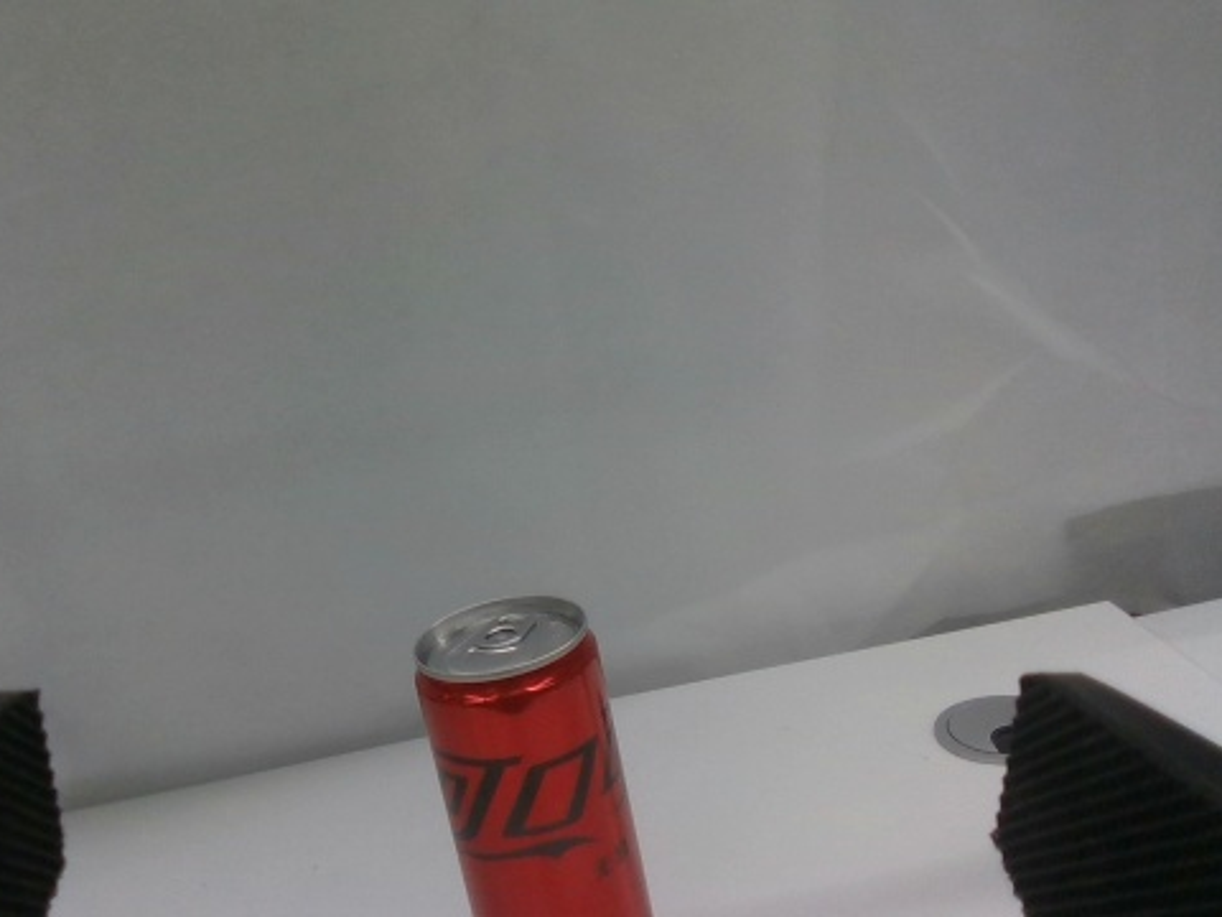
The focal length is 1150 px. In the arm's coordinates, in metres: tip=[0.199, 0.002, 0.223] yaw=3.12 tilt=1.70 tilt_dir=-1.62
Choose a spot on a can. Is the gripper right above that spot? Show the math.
Can: at (530, 762)
Spot straight below the gripper: below the picture
Error right in the picture ≈ -0.012 m
Error up in the picture ≈ 0.173 m
Picture right, in the arm's axes = (cos(yaw), sin(yaw)) = (cos(3.12), sin(3.12)) = (-1.000, 0.022)
Picture up, in the arm's axes = (-sin(yaw), cos(yaw)) = (-0.022, -1.000)
Move = error right * picture right + error up * picture up = -0.012 * (-1.000, 0.022) + 0.173 * (-0.022, -1.000) = (0.008, -0.173) m
Target = tip + move = (0.199, 0.002) + (0.008, -0.173) = (0.207, -0.171) m
Length of the move = sqrt(0.008^2 + (-0.173)^2) = 0.173 m
Lined up (within 0.02 m)? 0.173 >= 0.02, so no
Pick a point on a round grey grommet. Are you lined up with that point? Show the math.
Round grey grommet: at (989, 727)
Spot straight below the gripper: below the picture
Error right in the picture ≈ 0.173 m
Error up in the picture ≈ 0.357 m
Picture right, in the arm's axes = (cos(yaw), sin(yaw)) = (cos(3.12), sin(3.12)) = (-1.000, 0.022)
Picture up, in the arm's axes = (-sin(yaw), cos(yaw)) = (-0.022, -1.000)
Move = error right * picture right + error up * picture up = 0.173 * (-1.000, 0.022) + 0.357 * (-0.022, -1.000) = (-0.181, -0.353) m
Target = tip + move = (0.199, 0.002) + (-0.181, -0.353) = (0.018, -0.351) m
Length of the move = sqrt((-0.181)^2 + (-0.353)^2) = 0.397 m
Lined up (within 0.02 m)? 0.397 >= 0.02, so no
